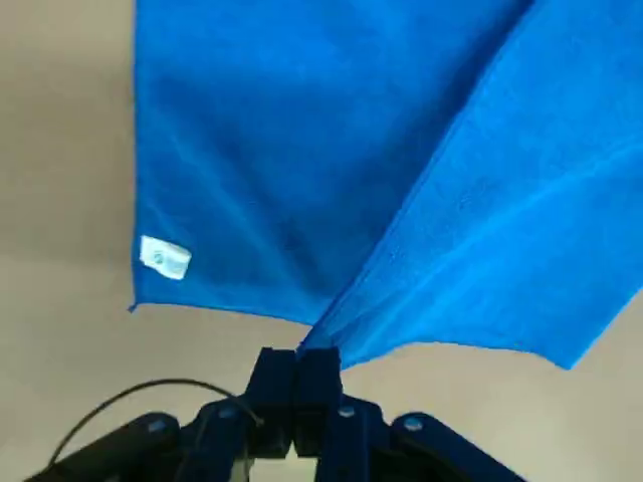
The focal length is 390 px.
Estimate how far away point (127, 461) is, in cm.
8.5
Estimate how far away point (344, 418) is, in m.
0.099
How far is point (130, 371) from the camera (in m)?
0.317
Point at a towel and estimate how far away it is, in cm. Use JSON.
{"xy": [332, 150], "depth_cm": 24.1}
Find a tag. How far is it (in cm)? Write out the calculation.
Location: (164, 258)
Opposite edges: (139, 250), (187, 266)
Span in pixels = sqrt((187 - 139)^2 + (266 - 250)^2) = 51 px
Physical span: about 3.3 cm
Distance = focal length * physical span / span in pixels = 390 * 3.3 / 51 = 25.2 cm
